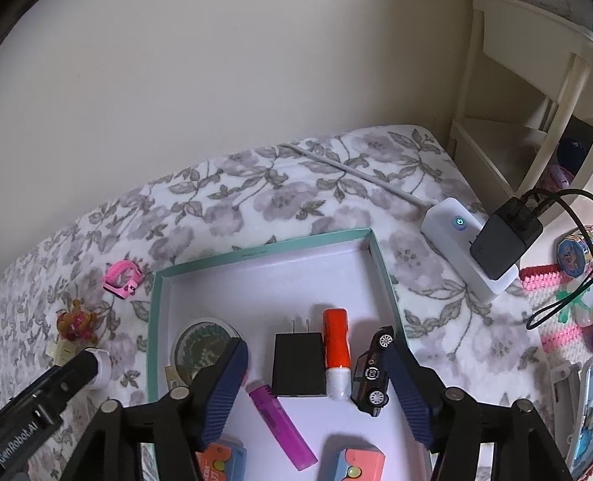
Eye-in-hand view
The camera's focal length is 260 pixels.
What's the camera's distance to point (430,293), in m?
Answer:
0.224 meters.
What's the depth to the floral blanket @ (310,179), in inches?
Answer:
13.1 inches.
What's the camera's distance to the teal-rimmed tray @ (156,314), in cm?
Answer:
23.2 centimeters.
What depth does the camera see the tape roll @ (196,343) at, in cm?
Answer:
19.9 centimeters.
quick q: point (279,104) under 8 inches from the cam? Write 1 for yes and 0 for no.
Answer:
0
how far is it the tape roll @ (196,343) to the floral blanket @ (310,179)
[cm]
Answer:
23.8 centimeters.
